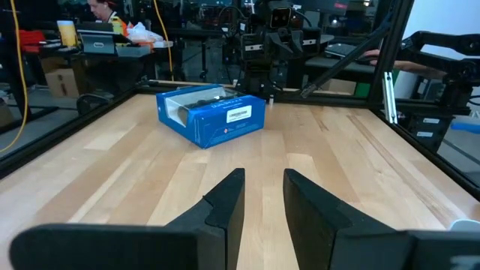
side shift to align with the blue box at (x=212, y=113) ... left: 67 mm
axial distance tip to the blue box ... 349 mm
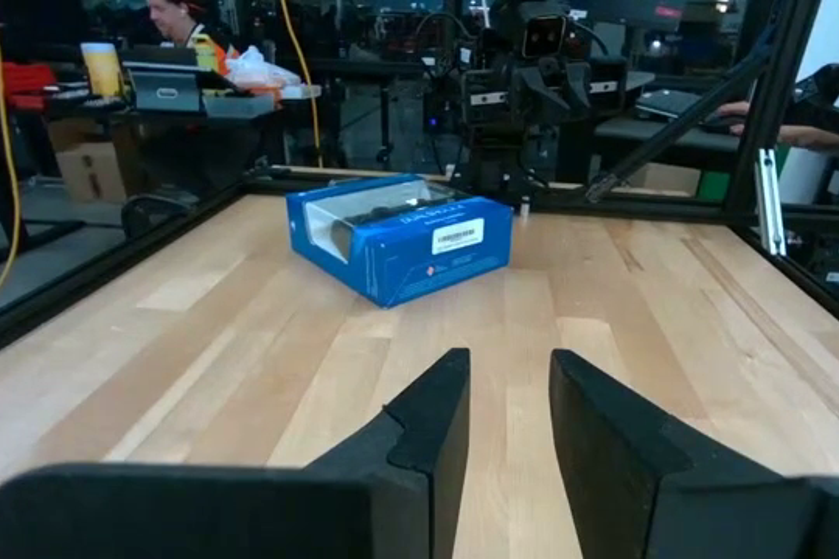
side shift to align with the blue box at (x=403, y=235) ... left: 67 mm
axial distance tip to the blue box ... 348 mm
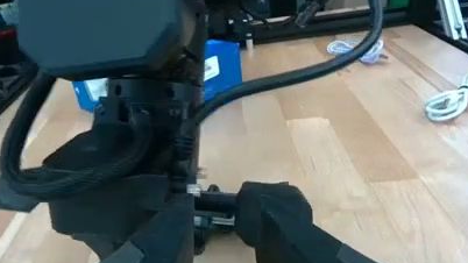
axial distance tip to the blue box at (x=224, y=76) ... 420 mm
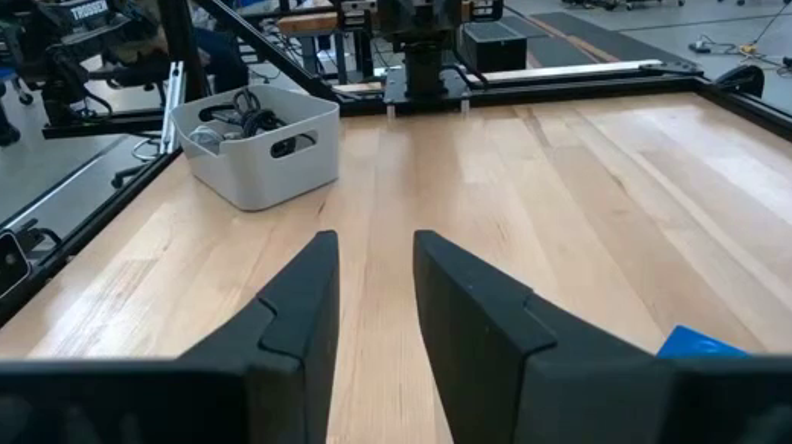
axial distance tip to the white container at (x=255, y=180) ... 361 mm
